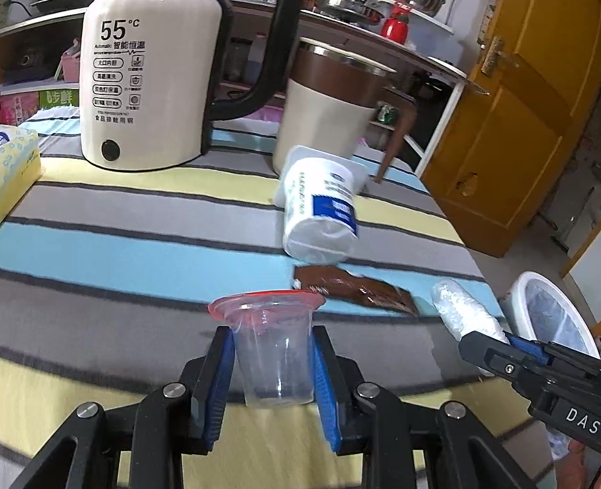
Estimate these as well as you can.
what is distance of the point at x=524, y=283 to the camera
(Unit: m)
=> That's 0.288 m.
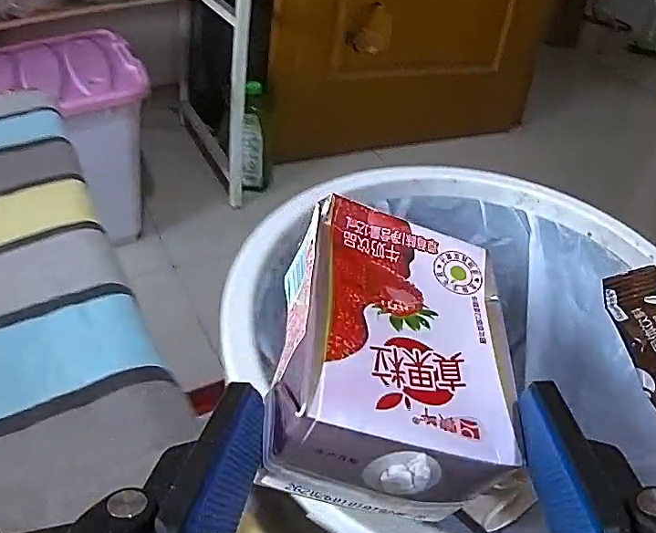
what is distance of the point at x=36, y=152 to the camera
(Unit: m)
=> That's 0.313 m.
